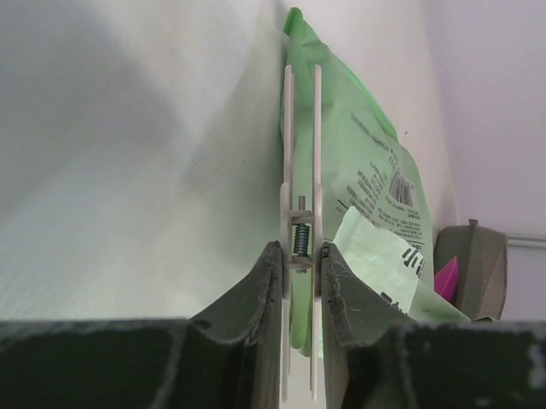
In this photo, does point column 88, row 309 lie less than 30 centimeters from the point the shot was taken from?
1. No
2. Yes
2.
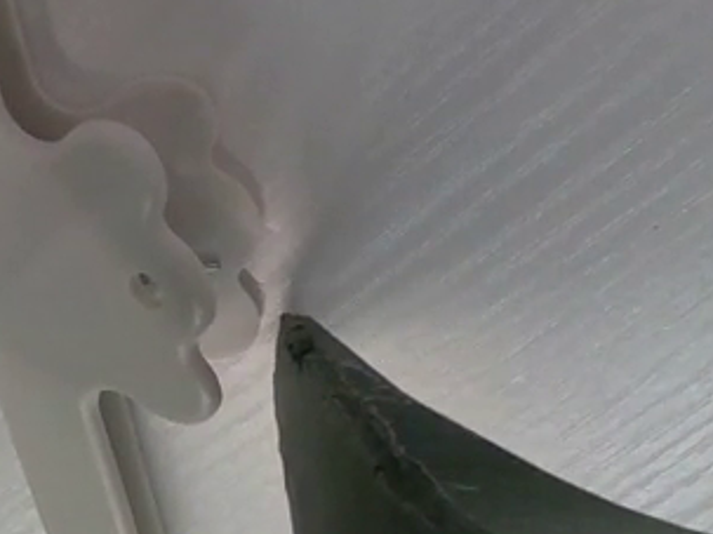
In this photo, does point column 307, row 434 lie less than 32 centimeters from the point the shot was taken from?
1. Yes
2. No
1.
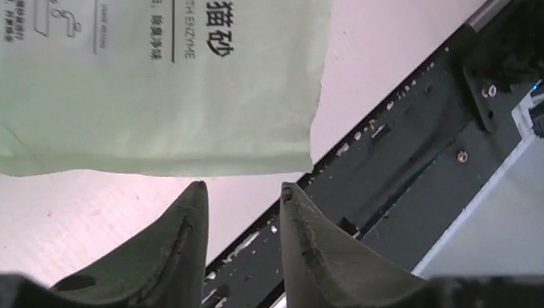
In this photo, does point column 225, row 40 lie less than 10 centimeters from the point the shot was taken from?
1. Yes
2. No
2.
